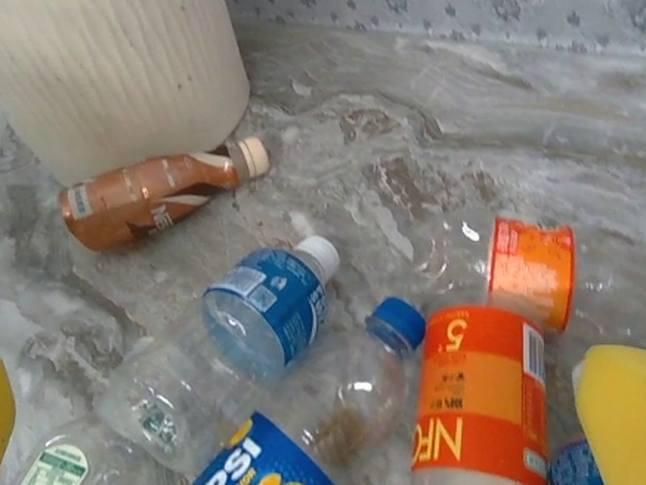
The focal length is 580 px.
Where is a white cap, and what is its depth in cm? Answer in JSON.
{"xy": [314, 247], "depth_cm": 37.5}
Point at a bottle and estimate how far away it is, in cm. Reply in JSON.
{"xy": [294, 456], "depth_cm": 25.6}
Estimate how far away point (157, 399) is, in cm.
28.6
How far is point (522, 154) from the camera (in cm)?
43.1
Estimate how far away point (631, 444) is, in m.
0.080
